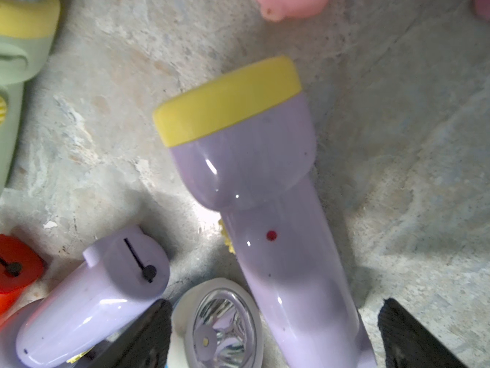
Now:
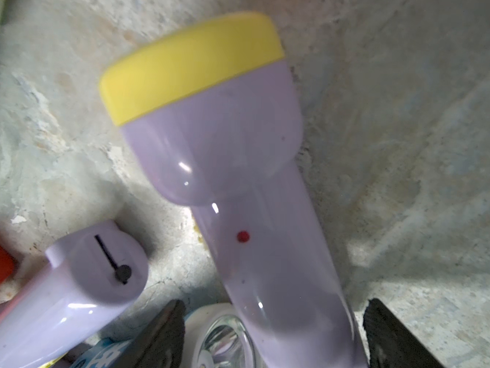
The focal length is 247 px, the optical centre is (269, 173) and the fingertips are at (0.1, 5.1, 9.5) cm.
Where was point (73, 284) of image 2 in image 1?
[108, 281]
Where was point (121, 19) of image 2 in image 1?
[152, 52]
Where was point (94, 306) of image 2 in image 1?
[125, 301]
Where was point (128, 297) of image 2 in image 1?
[154, 293]
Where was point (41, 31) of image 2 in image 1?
[82, 61]
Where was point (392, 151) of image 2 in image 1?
[387, 165]
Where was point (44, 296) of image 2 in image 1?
[82, 292]
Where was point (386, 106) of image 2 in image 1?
[382, 126]
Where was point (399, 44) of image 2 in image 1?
[392, 74]
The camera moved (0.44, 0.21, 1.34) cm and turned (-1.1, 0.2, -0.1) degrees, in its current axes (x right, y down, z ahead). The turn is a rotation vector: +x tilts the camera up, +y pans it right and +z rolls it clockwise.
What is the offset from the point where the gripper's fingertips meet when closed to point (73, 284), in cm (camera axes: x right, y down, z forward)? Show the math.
Match in image 1: (108, 281)
Lens distortion: small
With the camera's turn undone = (108, 281) rotated by (1.1, -0.2, 0.1) degrees = (108, 275)
Disparity in x = 108 - 73 = 35 px
Pixels from centre = 108 - 269 = -161 px
Depth = (focal length * move right - pixels from centre * move ahead) / disparity = (247 * 0.44 - (-161) * 1.34) / 35 = (108.68 - (-215.74)) / 35 = 324.42 / 35 = 9.3 cm
Right of the camera ≈ -7.4 cm
Down from the camera ≈ 3.9 cm
From the fingertips = (right, down, depth) - fingertips = (-7.4, 3.9, 9.3) - (0.1, 5.1, 9.5) = (-7.5, -1.2, -0.2) cm
Would closing now pinch that exact spot? no
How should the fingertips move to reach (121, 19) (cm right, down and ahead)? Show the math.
Match in image 1: (152, 52)
Lens distortion: small
With the camera's turn undone = (152, 52) rotated by (1.1, -0.2, 0.1) degrees = (150, 46)
Disparity in x = 150 - 121 = 29 px
Pixels from centre = 150 - 269 = -119 px
Depth = (focal length * move right - pixels from centre * move ahead) / disparity = (247 * 0.44 - (-119) * 1.34) / 29 = (108.68 - (-159.46)) / 29 = 268.14 / 29 = 9.2 cm
Right of the camera ≈ -5.6 cm
Down from the camera ≈ -5.4 cm
From the fingertips = (right, down, depth) - fingertips = (-5.6, -5.4, 9.2) - (0.1, 5.1, 9.5) = (-5.7, -10.5, -0.3) cm
Would closing now pinch that exact spot? no
